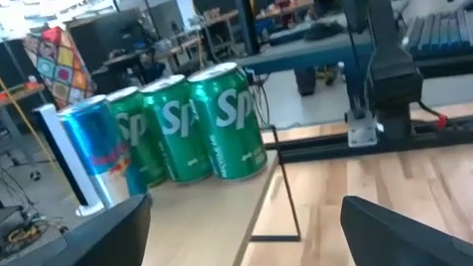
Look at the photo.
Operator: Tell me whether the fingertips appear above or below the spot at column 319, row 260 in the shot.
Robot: Above
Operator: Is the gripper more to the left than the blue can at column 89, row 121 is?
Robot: No
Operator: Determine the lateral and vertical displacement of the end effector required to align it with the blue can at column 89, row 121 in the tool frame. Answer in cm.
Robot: 13.4 cm left, 2.2 cm down
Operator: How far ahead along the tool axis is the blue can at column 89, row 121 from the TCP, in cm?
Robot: 20.6 cm
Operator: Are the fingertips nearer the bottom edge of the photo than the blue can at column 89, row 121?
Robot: Yes
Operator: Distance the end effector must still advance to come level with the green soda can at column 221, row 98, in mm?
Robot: 227 mm
